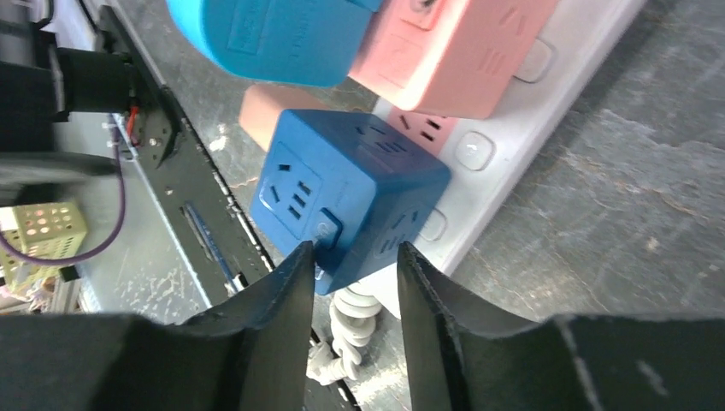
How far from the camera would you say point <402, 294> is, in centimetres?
12.9 centimetres.

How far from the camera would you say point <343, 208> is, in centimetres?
13.9 centimetres.

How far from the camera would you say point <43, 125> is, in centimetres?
16.7 centimetres.

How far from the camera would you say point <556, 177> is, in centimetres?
17.3 centimetres.

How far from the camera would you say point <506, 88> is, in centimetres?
15.1 centimetres.

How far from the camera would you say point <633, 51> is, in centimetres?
14.8 centimetres.

